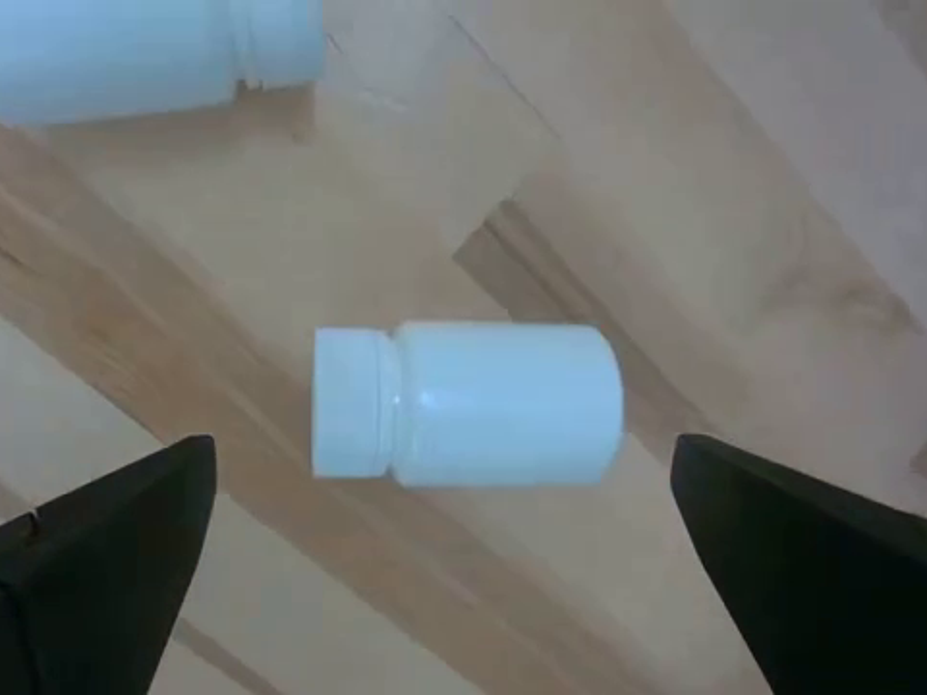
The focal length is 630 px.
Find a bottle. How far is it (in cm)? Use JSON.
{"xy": [454, 404], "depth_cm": 13.7}
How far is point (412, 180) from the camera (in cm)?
16.4
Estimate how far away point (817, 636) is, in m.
0.074
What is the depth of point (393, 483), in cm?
17.8
